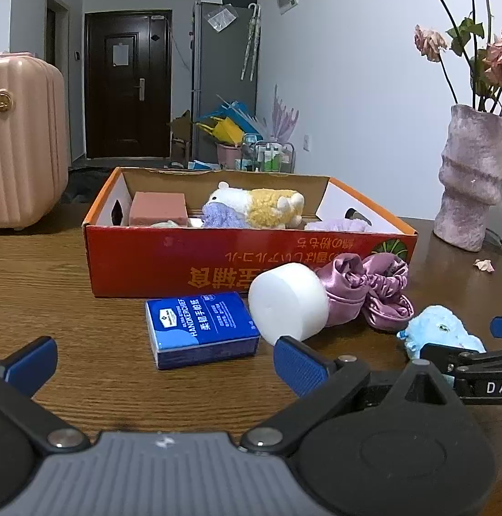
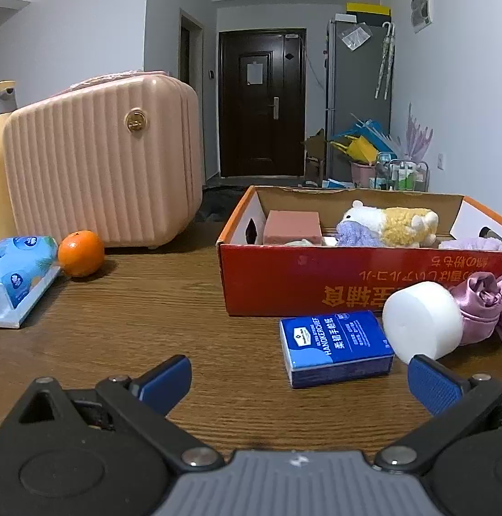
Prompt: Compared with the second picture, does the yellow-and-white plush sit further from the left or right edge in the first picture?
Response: right

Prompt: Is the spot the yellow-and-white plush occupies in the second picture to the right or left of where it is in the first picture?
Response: right

